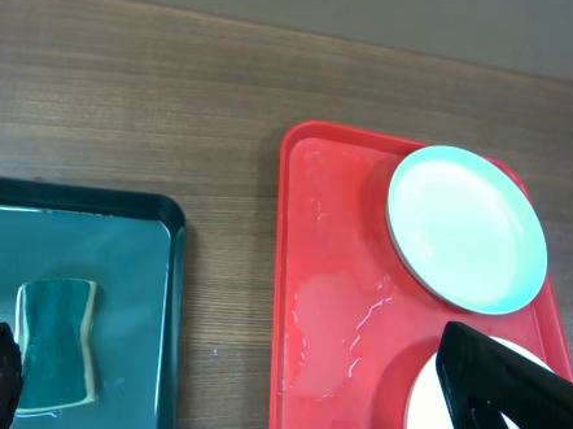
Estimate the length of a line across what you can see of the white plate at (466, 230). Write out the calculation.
True size ~ 18.3 cm
Edge pixels: (399, 164), (532, 297)
Size in the image = sqrt((532 - 399)**2 + (297 - 164)**2) = 188 px
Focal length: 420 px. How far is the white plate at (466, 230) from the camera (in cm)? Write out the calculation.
Distance from the camera = focal length * true size / size in the image = 420 * 18.3 / 188 = 40.9 cm
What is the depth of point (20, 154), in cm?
38.2
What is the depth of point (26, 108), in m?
0.402
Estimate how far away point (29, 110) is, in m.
0.402
